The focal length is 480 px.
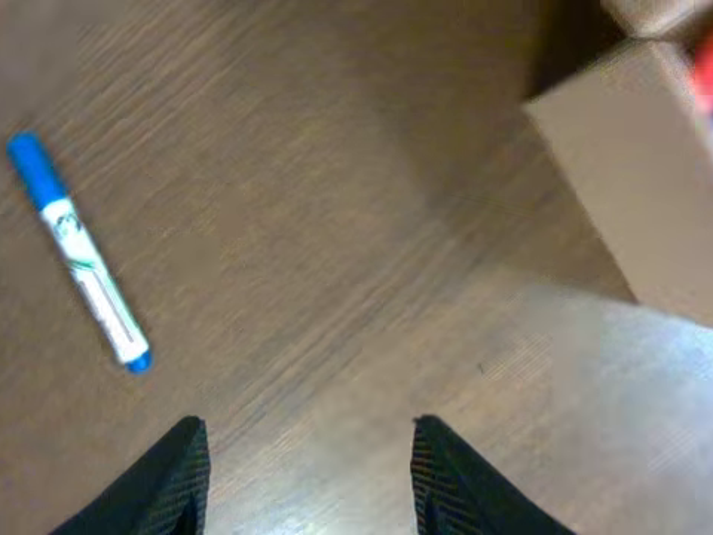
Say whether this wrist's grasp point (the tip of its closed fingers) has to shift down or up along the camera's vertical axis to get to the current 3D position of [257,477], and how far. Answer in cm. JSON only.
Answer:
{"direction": "down", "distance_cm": 9.2}

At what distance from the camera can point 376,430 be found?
0.29 m

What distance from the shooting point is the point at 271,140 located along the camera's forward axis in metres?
0.26

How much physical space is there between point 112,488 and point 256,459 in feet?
0.78

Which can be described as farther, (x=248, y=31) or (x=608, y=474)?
(x=608, y=474)

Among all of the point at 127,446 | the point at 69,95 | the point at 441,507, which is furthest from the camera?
the point at 127,446

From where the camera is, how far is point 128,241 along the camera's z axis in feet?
0.86

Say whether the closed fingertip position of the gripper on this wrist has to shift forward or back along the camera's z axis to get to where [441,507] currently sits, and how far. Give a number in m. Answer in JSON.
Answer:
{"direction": "back", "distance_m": 0.017}

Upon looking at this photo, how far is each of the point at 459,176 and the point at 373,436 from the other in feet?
0.52

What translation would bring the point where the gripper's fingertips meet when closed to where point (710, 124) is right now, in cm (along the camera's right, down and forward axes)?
(13.0, -8.3, 7.9)

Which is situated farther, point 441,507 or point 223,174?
point 223,174

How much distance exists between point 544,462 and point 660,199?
6.63 inches

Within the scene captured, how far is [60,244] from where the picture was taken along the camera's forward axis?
9.67 inches

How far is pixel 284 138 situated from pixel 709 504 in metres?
0.34

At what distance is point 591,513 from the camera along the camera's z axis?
304 mm

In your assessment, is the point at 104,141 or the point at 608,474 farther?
the point at 608,474

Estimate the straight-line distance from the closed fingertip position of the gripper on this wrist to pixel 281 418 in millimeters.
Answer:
197

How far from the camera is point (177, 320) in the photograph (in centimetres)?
26.9

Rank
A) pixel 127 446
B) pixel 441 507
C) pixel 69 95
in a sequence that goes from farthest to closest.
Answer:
pixel 127 446, pixel 69 95, pixel 441 507

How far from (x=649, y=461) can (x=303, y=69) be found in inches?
12.04

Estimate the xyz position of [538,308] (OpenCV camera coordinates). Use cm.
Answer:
(10.3, 2.3, 28.5)

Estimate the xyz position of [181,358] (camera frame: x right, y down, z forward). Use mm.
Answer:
(-101, 53, 272)

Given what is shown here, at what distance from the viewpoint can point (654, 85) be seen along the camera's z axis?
0.18 m

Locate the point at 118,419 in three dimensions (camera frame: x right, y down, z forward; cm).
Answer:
(-14.1, 9.0, 27.3)

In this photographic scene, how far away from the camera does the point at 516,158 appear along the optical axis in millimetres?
273

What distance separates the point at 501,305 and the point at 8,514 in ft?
1.06

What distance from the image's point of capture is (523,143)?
0.892ft
